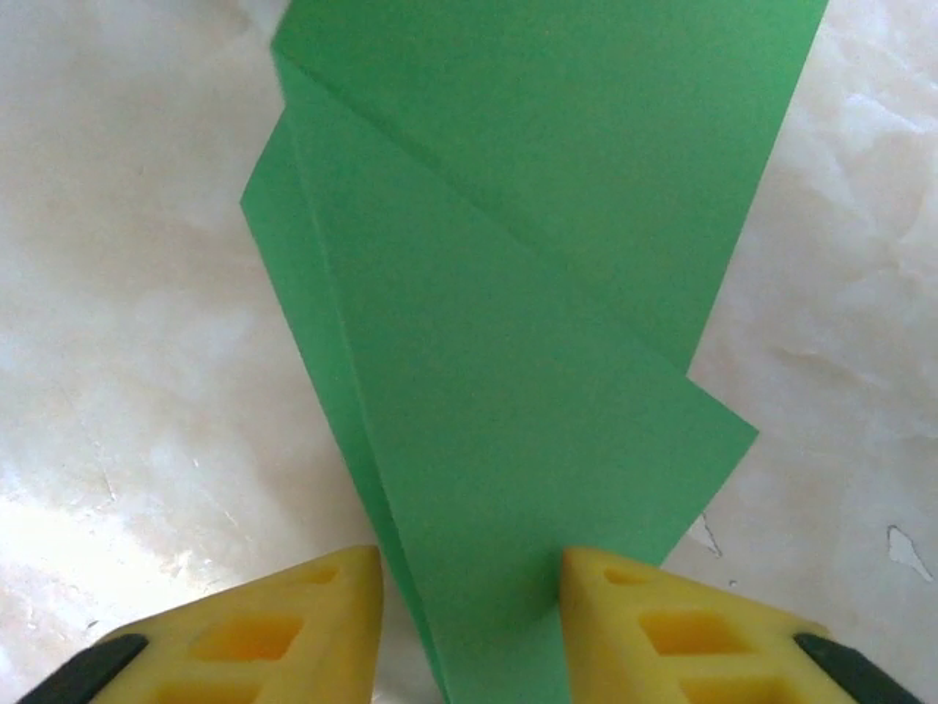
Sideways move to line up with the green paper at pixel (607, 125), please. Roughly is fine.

Right 3 centimeters

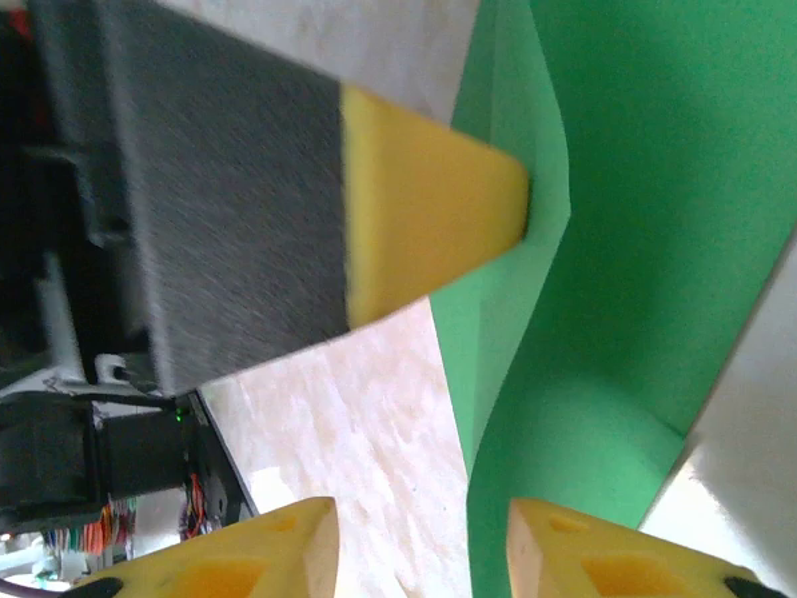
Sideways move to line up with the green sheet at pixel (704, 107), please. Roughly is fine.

Right 5 centimeters

